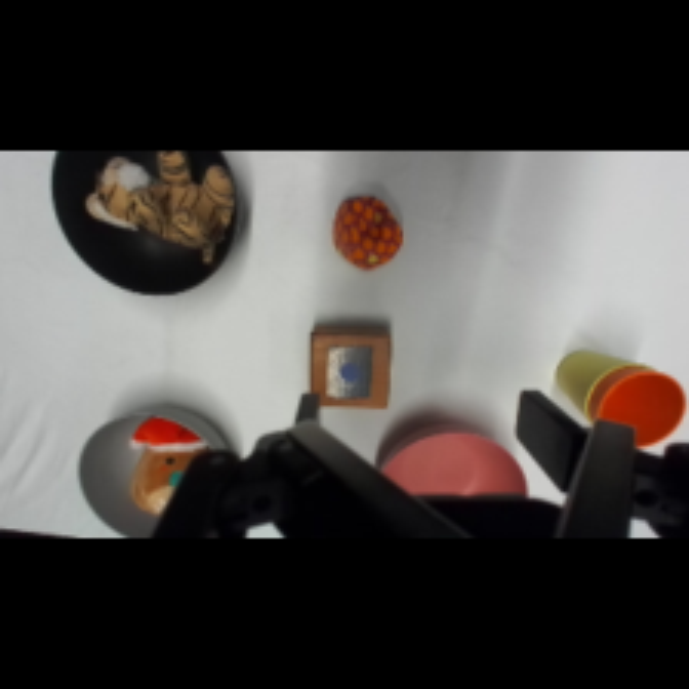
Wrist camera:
[INFO] required jaw opening for the red ball at (367, 232) (centimetres): 6.8
[INFO] the red ball at (367, 232) to the wooden block at (352, 367) straight line (centimetres): 14.4
[INFO] the red ball at (367, 232) camera range (centimetres): 36.7
